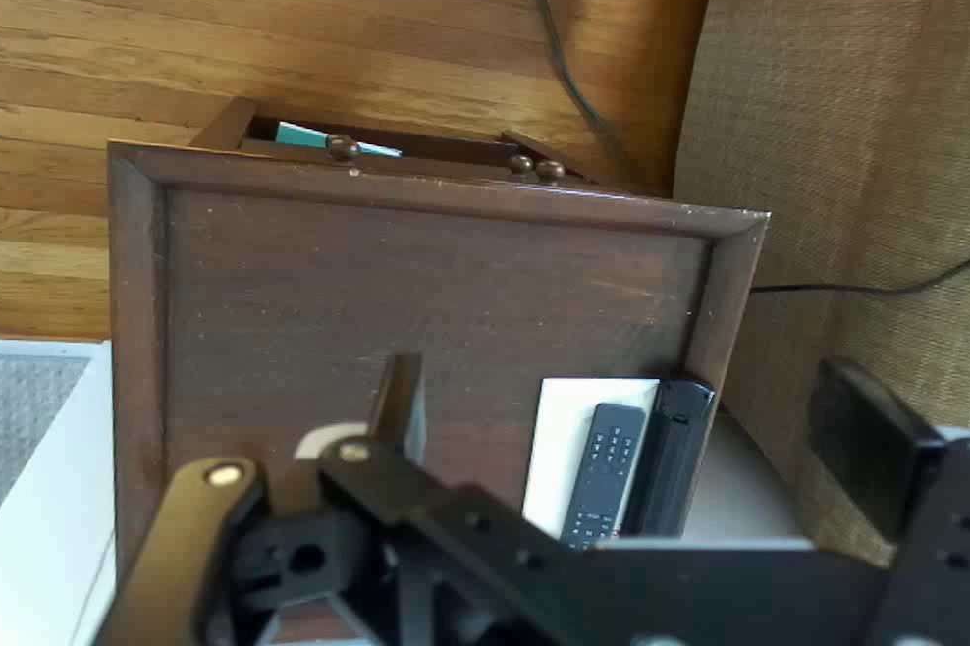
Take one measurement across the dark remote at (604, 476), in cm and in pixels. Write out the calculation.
Actual span ≈ 4.8 cm
Opposite edges: (577, 469), (629, 483)
Apparent span = √((629 - 577)² + (483 - 469)²) = 54 px
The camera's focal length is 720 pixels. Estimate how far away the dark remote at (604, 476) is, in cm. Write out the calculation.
Distance = focal length × actual span / apparent span = 720 × 4.8 / 54 = 64.0 cm
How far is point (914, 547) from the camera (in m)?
0.087
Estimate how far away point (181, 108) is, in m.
1.114
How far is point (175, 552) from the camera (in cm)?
9.2
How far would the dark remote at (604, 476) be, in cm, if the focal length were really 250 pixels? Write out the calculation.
Distance = focal length × actual span / apparent span = 250 × 4.8 / 54 = 22.2 cm
